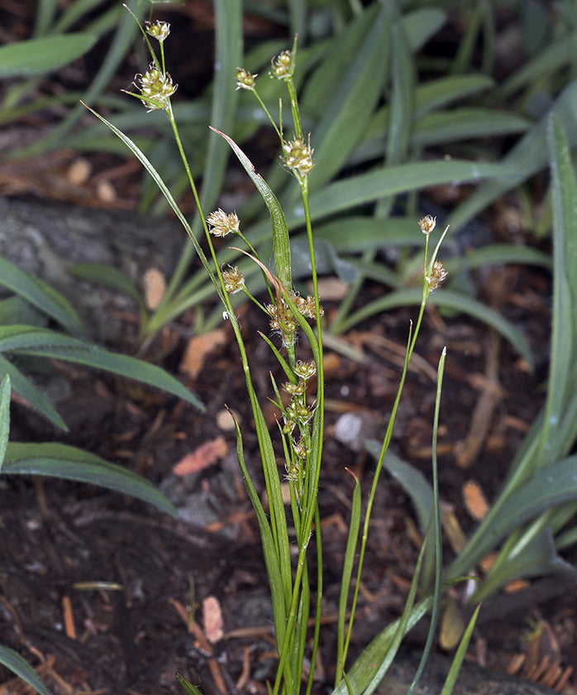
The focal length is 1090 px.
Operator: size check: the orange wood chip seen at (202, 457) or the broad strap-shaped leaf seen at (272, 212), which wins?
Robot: the broad strap-shaped leaf
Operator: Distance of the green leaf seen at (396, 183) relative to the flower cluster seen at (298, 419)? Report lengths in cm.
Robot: 24.0 centimeters
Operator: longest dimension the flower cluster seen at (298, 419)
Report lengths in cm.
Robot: 3.9 centimeters
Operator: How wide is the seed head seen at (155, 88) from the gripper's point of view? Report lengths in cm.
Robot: 1.4 centimeters
